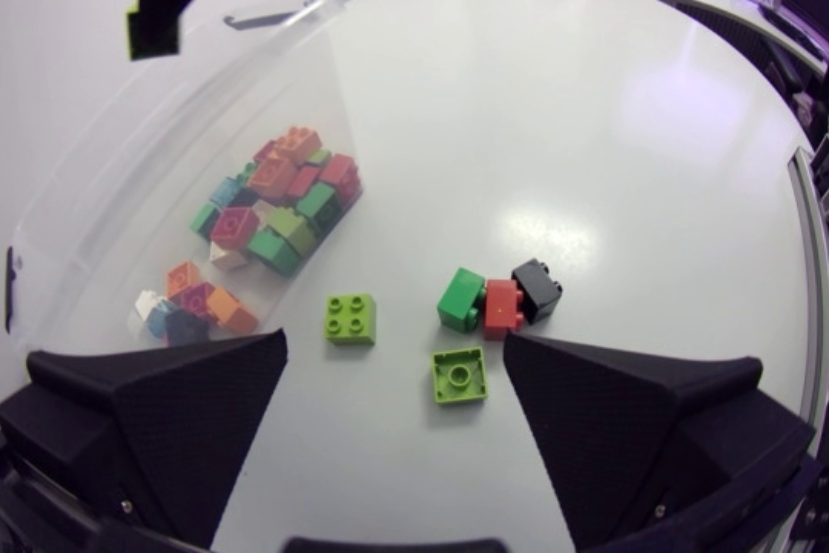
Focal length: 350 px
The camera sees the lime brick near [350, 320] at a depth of 230 mm.
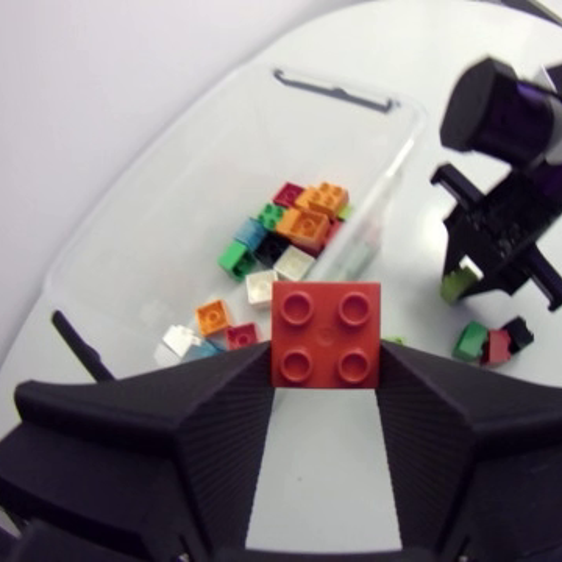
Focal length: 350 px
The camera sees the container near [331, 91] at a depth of 281 mm.
